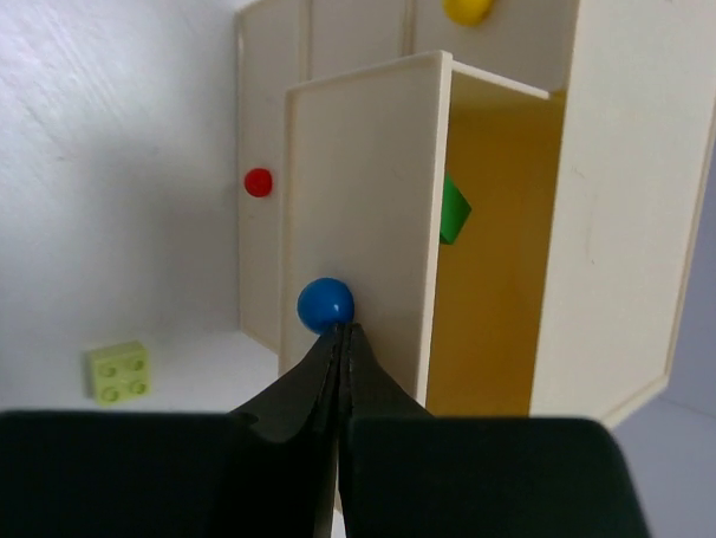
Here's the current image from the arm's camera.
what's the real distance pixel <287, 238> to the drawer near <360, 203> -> 5.1 cm.
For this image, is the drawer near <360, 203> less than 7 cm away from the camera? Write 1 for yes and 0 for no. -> 0
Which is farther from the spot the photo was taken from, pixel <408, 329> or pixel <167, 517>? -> Pixel <408, 329>.
